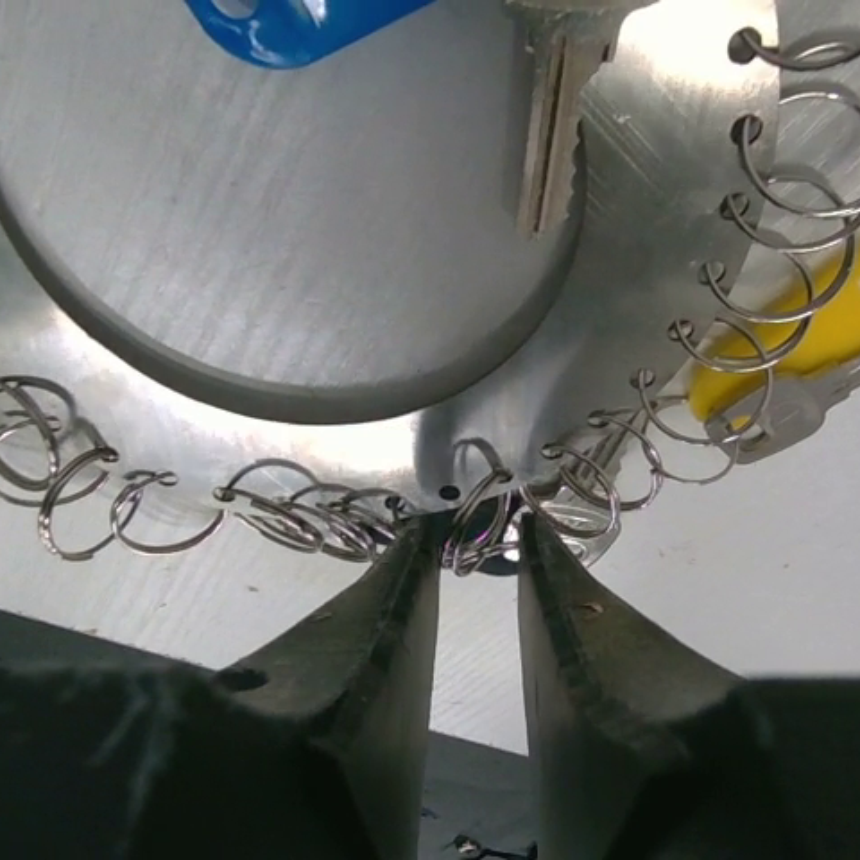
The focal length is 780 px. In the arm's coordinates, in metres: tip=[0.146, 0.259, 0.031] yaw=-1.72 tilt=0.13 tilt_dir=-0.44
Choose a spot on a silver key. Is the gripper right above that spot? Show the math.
Silver key: at (563, 49)
Spot straight below the gripper: (476, 529)
Offset right in the picture ≈ 0.012 m
Offset up in the picture ≈ 0.084 m
Picture right, in the arm's axes = (cos(yaw), sin(yaw)) = (cos(-1.72), sin(-1.72)) = (-0.149, -0.989)
Picture up, in the arm's axes = (-sin(yaw), cos(yaw)) = (0.989, -0.149)
Move = offset right * picture right + offset up * picture up = 0.012 * (-0.149, -0.989) + 0.084 * (0.989, -0.149) = (0.081, -0.024) m
New position = tip + move = (0.146, 0.259) + (0.081, -0.024) = (0.227, 0.235) m
Distance to move = sqrt(0.081^2 + (-0.024)^2) = 0.084 m
Lined up (within 0.02 m)? 0.084 >= 0.02, so no
